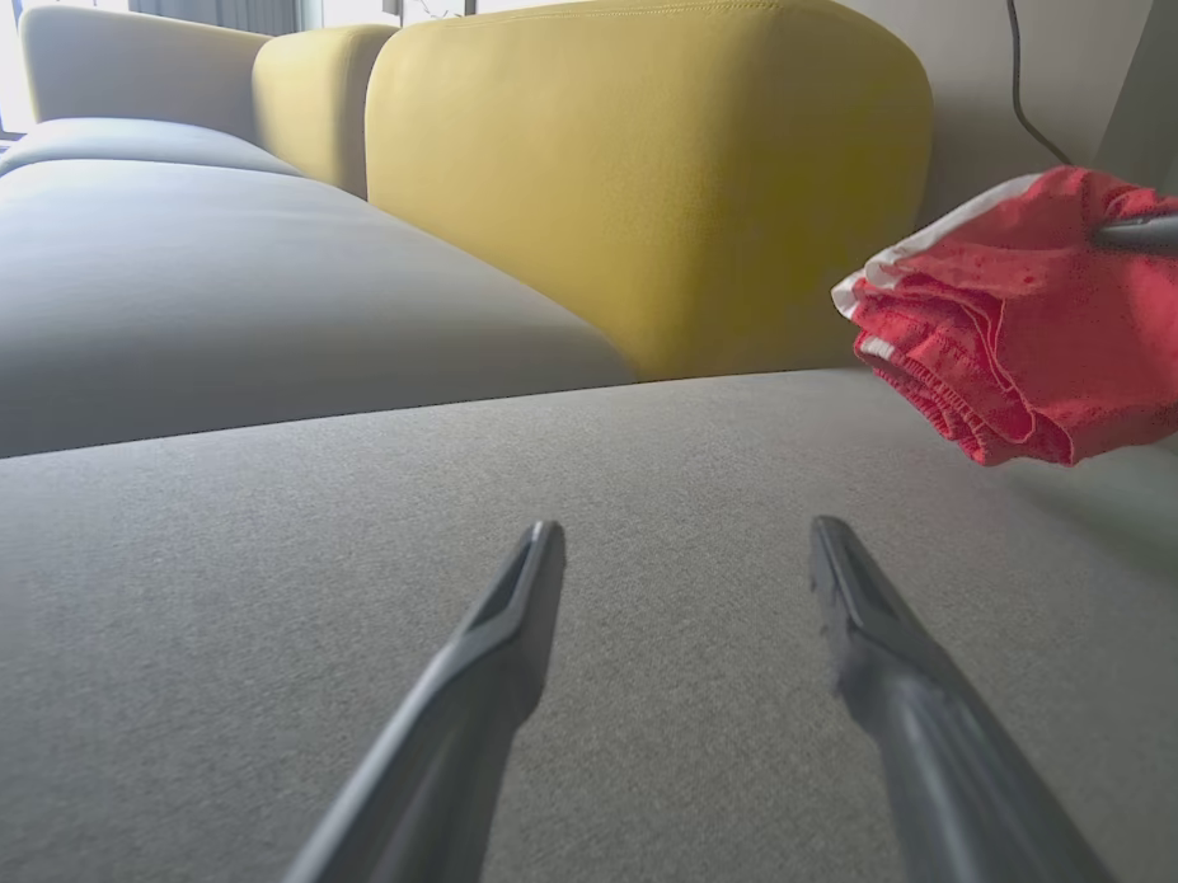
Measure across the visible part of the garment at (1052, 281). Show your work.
Physical span ≈ 14.5 cm
Endpoints: (1002, 189), (1141, 443)
Span in pixels = √((1141 − 1002)² + (443 − 189)²) = 290 px
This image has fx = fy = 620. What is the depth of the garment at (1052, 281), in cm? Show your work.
Depth = focal length × physical span ÷ span in pixels = 620 × 14.5 ÷ 290 = 31.0 cm
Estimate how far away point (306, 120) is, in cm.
139.0
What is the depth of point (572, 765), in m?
0.145
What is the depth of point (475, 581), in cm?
19.6
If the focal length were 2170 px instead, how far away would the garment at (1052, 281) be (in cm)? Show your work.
Depth = focal length × physical span ÷ span in pixels = 2170 × 14.5 ÷ 290 = 108.5 cm
